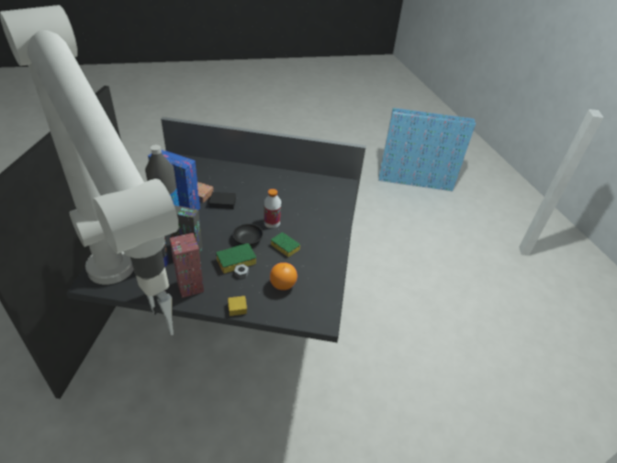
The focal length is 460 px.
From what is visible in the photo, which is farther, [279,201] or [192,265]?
[279,201]

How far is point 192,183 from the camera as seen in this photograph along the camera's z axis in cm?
160.3

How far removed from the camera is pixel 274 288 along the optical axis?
4.719 ft

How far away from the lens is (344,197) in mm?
1825

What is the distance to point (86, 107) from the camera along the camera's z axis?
2.914 ft

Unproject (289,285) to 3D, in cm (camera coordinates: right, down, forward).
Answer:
(-5.7, 16.4, 140.1)

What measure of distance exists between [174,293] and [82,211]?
35.1 cm

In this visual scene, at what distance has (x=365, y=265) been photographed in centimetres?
250.5

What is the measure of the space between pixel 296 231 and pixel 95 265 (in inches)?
25.98

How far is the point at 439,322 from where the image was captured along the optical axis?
88.39 inches

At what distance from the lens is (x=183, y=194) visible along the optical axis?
63.59 inches

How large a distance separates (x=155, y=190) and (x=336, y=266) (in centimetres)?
81.6

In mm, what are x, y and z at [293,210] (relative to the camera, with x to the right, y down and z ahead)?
(-57, -77, 1736)

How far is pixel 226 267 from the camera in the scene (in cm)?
145.9

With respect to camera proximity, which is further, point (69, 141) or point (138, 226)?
point (69, 141)

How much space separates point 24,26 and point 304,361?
1.578m

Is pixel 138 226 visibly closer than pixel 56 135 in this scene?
Yes
